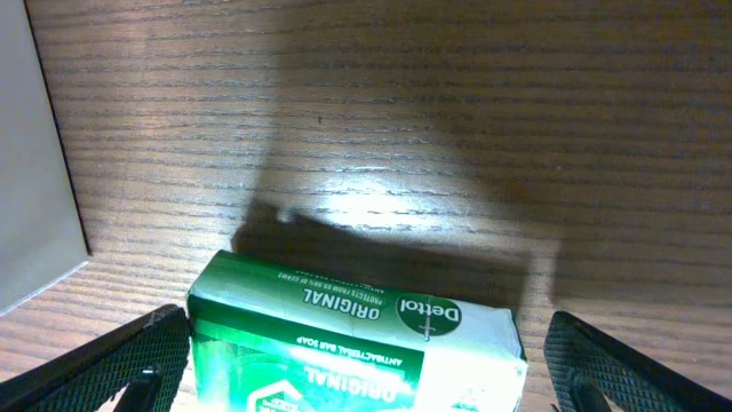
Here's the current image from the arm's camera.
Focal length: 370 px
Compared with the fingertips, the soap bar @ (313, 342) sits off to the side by 1.1 cm left.
